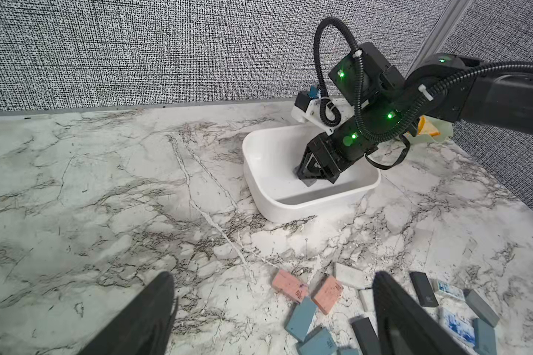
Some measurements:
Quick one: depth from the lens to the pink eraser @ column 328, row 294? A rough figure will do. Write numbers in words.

thirteen inches

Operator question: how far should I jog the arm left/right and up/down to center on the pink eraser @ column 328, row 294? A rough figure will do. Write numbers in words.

right three inches, down nine inches

